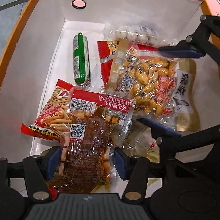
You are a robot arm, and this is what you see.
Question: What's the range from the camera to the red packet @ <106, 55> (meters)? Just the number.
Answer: 0.216

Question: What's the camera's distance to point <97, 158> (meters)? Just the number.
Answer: 0.136

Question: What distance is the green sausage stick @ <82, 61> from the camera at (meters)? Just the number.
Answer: 0.203

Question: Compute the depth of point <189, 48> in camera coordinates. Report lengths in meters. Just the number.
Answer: 0.116

